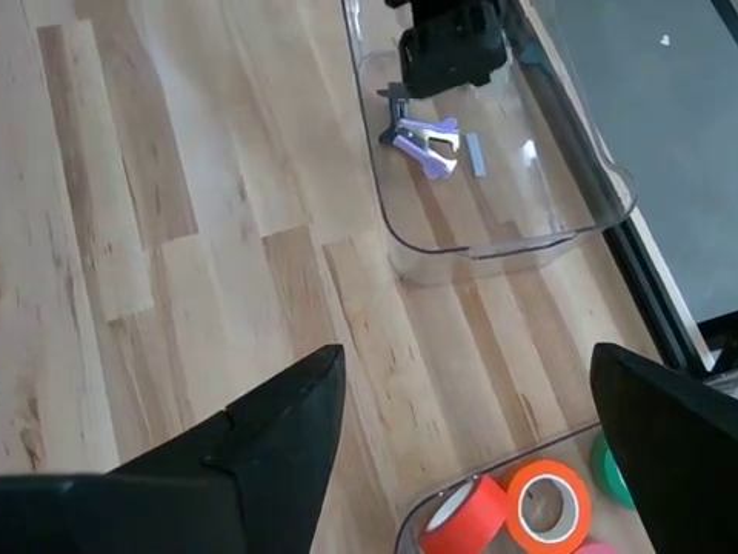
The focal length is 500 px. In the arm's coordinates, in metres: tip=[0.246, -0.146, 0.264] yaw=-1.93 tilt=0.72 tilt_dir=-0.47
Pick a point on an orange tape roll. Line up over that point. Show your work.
Orange tape roll: pixel (466, 523)
Going straight down, the gripper lands at: (407, 430)
Error right in the picture ≈ 0.033 m
Error up in the picture ≈ -0.057 m
Picture right, in the arm's axes = (cos(yaw), sin(yaw)) = (cos(-1.93), sin(-1.93)) = (-0.352, -0.936)
Picture up, in the arm's axes = (-sin(yaw), cos(yaw)) = (0.936, -0.352)
Move = error right × picture right + error up × picture up = 0.033 × (-0.352, -0.936) + (-0.057) × (0.936, -0.352) = (-0.065, -0.011) m
New position = tip + move = (0.246, -0.146) + (-0.065, -0.011) = (0.181, -0.157) m
Distance to move = √((-0.065)² + (-0.011)²) = 0.066 m
Lined up before moving (within 0.02 m)? 0.066 ≥ 0.02, so no
